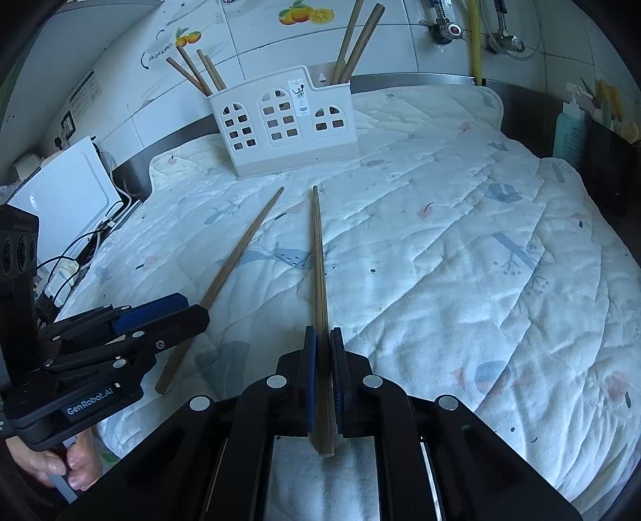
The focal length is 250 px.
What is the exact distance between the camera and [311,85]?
0.239 metres

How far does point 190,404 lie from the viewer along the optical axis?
63 millimetres

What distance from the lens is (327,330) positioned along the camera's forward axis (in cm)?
13.4

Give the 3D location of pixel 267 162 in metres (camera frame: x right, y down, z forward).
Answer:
(-0.075, -0.157, 0.320)

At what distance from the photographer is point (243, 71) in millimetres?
345

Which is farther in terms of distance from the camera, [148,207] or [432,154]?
[148,207]

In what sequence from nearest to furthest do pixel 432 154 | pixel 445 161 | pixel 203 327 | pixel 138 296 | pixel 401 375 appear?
pixel 401 375, pixel 203 327, pixel 138 296, pixel 445 161, pixel 432 154

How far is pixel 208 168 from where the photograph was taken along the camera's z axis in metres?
0.447

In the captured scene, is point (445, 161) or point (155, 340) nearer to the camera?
point (155, 340)

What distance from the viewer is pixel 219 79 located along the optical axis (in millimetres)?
269

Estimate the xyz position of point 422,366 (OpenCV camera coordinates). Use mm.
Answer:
(49, 45, 105)

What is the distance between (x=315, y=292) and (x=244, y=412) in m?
0.099

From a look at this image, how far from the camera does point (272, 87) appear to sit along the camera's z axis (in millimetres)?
240

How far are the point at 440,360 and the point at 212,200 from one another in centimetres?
32.3

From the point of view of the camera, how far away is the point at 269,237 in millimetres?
210

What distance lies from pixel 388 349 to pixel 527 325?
0.277 ft

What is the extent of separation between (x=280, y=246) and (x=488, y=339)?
0.162 metres
